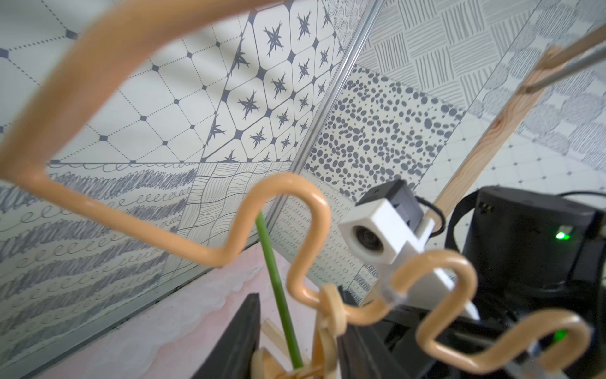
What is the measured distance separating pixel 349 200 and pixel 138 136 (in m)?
0.558

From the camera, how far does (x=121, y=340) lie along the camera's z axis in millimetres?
327

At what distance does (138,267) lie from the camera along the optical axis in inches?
14.41

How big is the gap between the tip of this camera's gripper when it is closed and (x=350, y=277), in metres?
0.667

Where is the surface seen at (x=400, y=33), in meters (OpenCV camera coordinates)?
(0.276, -0.384, 0.576)

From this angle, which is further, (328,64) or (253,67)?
(328,64)

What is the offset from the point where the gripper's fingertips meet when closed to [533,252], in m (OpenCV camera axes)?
(0.151, -0.009, 0.041)

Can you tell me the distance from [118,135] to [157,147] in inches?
1.85

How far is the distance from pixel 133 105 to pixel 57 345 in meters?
0.340

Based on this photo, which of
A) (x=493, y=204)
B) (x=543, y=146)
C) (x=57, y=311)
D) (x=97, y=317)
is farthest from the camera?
(x=543, y=146)

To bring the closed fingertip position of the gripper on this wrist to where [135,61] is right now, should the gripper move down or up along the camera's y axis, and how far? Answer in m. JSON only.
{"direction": "up", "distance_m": 0.075}

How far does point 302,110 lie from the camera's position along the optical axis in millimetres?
582

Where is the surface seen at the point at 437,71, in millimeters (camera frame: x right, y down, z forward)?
(359, -273, 547)

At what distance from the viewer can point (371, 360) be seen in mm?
61

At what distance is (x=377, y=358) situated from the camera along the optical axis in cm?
6.1

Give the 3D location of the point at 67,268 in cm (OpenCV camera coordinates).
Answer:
(-28.9, 9.9, 26.5)

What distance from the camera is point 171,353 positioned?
13.60 inches

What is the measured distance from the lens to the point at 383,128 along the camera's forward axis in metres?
0.615

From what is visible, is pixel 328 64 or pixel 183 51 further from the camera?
pixel 328 64

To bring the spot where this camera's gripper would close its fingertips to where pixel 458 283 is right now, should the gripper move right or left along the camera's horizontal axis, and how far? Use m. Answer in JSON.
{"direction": "right", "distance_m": 0.055}

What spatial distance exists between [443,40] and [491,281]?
23.68 inches

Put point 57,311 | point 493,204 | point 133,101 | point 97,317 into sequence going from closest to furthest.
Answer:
point 493,204
point 133,101
point 57,311
point 97,317

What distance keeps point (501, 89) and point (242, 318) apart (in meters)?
0.698

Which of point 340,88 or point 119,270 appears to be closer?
point 119,270

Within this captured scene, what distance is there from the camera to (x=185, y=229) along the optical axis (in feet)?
1.378

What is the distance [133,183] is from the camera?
281 mm

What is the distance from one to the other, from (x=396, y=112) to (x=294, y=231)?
19.08 inches
